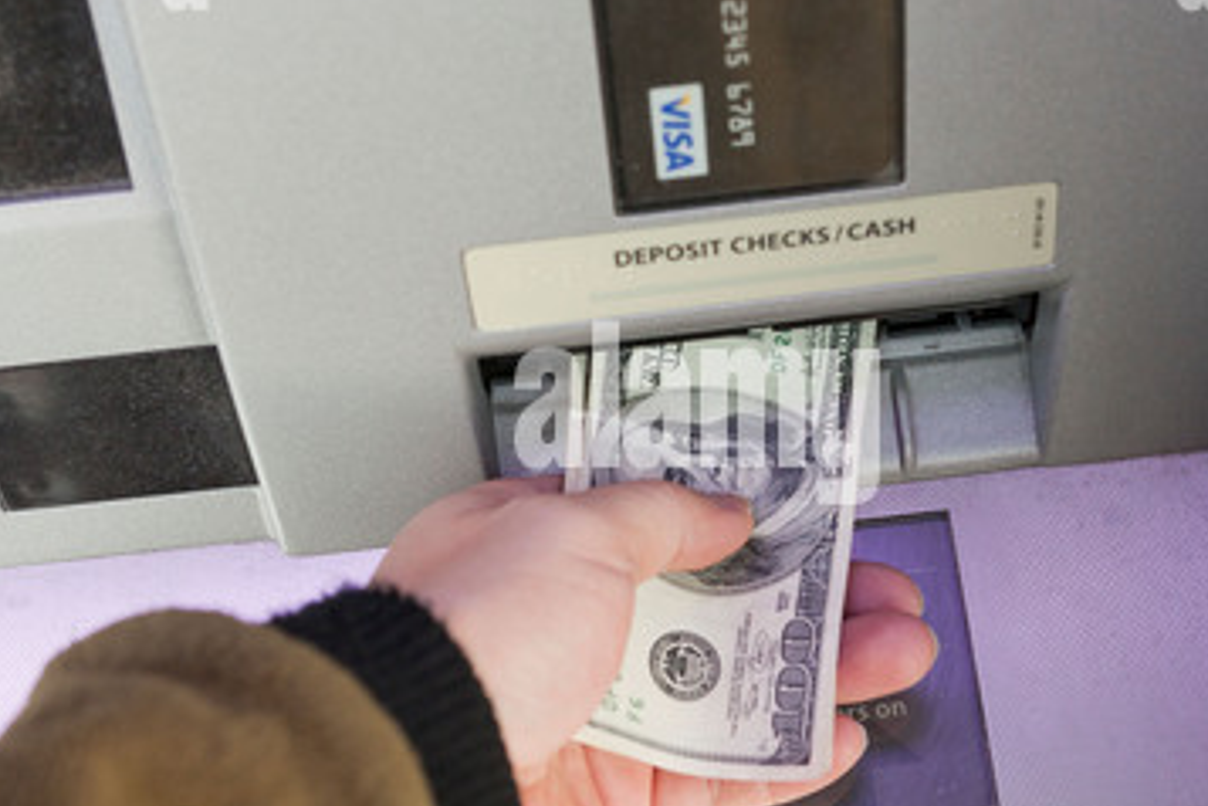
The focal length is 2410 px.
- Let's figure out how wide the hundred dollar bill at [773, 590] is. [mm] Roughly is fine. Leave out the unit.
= 70
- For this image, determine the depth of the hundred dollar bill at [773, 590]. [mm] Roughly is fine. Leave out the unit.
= 592
